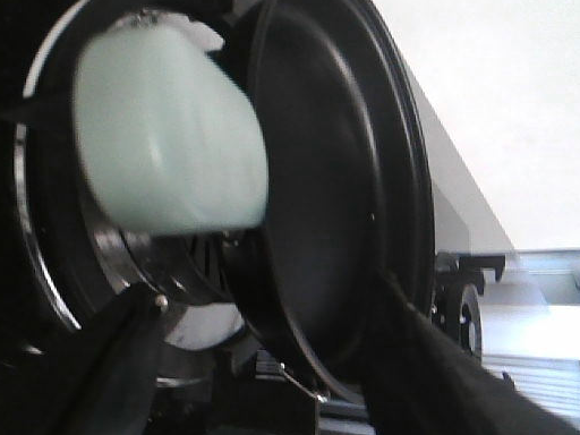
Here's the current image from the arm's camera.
[request] Next: pixel (x=475, y=18) or pixel (x=198, y=331), which is closer to the camera?
[reply] pixel (x=198, y=331)
[request] Depth of pixel (x=223, y=350) from the viewer? (Unit: centimetres)
[reply] 24.5 centimeters
[request] How far apart, point to point, are pixel (x=223, y=350) and pixel (x=214, y=172)? (Unit: centimetres)
[reply] 17.4 centimeters
[request] Need depth of pixel (x=297, y=18) from the camera. (Unit: centimetres)
[reply] 22.6 centimeters
[request] From the viewpoint of this shot, is pixel (x=450, y=143) under 33 centimeters away?
[reply] no
[request] Measure pixel (x=475, y=18) to pixel (x=450, y=143), straight line. (Unit: centimetres)
[reply] 25.0 centimeters
[request] does pixel (x=214, y=172) exceed 20 centimeters in distance from the camera
[reply] no
[request] What's the camera depth reading for pixel (x=432, y=397)? (Unit: centimetres)
[reply] 8.6 centimeters
